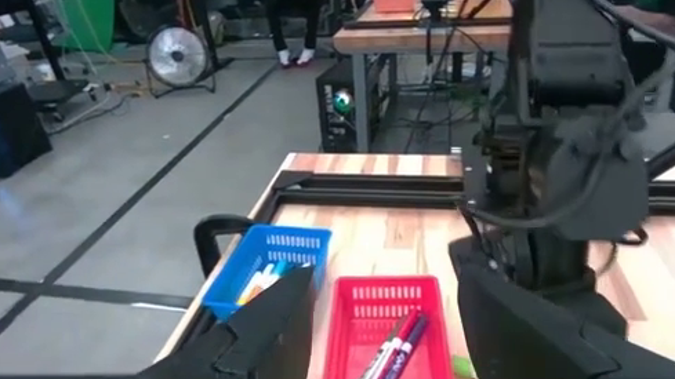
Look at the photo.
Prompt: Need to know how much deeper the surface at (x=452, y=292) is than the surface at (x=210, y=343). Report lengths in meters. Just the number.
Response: 0.48

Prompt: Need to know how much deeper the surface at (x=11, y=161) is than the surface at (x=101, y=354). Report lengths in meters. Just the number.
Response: 1.50

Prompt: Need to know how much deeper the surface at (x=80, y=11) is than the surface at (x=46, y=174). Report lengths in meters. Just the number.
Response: 1.53

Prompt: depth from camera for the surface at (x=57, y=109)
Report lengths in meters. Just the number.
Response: 3.92

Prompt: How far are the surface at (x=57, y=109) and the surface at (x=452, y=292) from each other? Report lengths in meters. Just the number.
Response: 4.31

